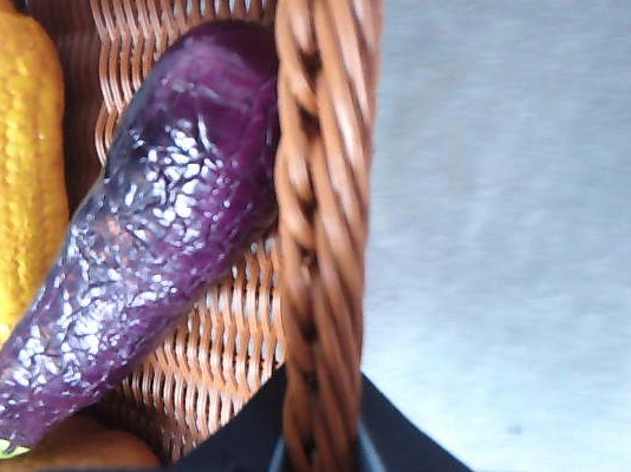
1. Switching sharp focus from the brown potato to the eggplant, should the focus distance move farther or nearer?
nearer
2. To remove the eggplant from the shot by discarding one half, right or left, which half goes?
left
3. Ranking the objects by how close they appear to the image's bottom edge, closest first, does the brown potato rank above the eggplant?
yes
